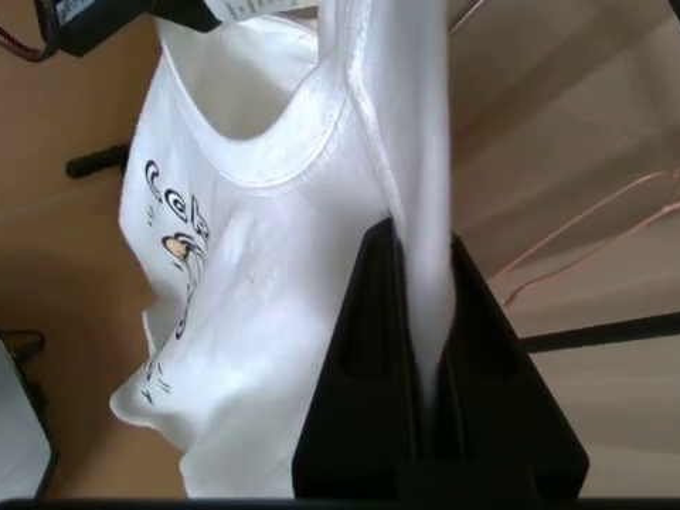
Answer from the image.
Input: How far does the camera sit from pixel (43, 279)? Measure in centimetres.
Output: The camera is 106.6 centimetres from pixel (43, 279).
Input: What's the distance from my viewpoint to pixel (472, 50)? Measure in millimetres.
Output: Close to 665 millimetres.
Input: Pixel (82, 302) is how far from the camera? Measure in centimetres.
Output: The depth is 108.9 centimetres.
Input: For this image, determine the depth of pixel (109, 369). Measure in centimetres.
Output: 107.9 centimetres or so.
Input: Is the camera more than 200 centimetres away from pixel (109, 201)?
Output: no
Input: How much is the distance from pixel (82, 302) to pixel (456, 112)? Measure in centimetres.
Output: Just about 92.0 centimetres.
